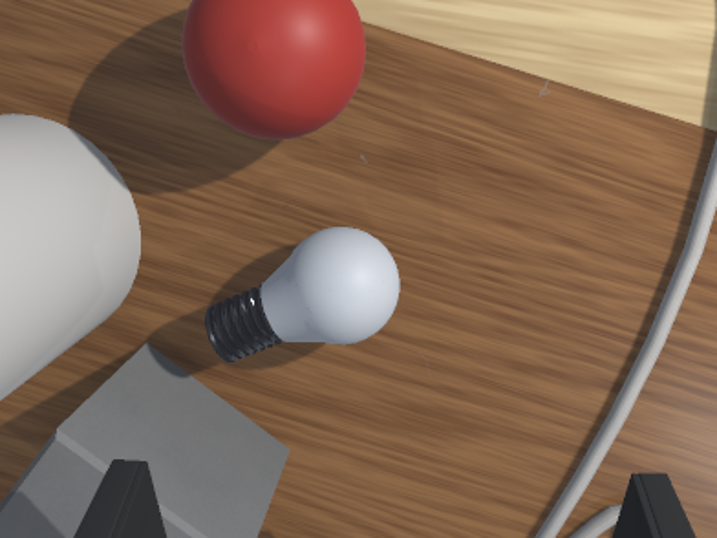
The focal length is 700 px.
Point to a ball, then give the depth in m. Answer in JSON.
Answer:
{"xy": [273, 46], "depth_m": 0.145}

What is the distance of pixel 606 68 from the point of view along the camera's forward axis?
0.587 ft

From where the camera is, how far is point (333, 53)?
15.0 cm

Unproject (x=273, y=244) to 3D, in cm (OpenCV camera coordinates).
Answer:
(-2.4, -0.7, 20.1)

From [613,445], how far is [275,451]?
0.10 meters

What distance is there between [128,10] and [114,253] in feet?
0.21

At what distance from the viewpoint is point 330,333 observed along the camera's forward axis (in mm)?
177

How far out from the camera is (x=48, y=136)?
185mm

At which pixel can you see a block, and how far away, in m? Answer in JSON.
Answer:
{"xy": [194, 489], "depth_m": 0.177}

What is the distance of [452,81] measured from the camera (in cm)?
18.3

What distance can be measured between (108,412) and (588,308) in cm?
13.0

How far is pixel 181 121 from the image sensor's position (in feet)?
0.64

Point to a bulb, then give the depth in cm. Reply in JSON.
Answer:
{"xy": [311, 297], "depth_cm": 17.3}

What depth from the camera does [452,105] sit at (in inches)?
7.29

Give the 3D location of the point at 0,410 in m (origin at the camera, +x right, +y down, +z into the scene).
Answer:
(-0.110, 0.043, 0.226)

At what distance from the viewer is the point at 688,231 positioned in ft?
0.62
